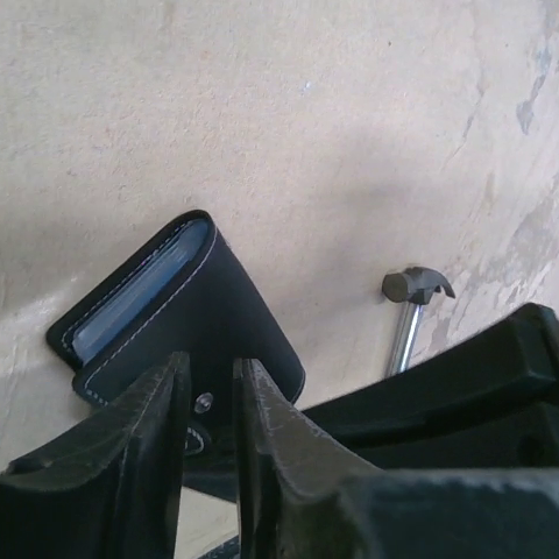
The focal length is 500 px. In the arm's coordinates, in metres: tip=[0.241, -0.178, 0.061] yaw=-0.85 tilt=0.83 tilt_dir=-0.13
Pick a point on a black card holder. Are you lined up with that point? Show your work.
Black card holder: at (203, 315)
Spot straight below the gripper: (142, 324)
Error right in the picture ~ 0.026 m
Error up in the picture ~ -0.003 m
Picture right, in the arm's axes = (cos(yaw), sin(yaw)) = (cos(-0.85), sin(-0.85)) = (0.660, -0.751)
Picture up, in the arm's axes = (-sin(yaw), cos(yaw)) = (0.751, 0.660)
Move = error right * picture right + error up * picture up = 0.026 * (0.660, -0.751) + (-0.003) * (0.751, 0.660) = (0.015, -0.022) m
New position = tip + move = (0.241, -0.178) + (0.015, -0.022) = (0.256, -0.200) m
Distance to move = sqrt(0.015**2 + (-0.022)**2) = 0.027 m
Lined up (within 0.02 m)? 0.027 >= 0.02, so no
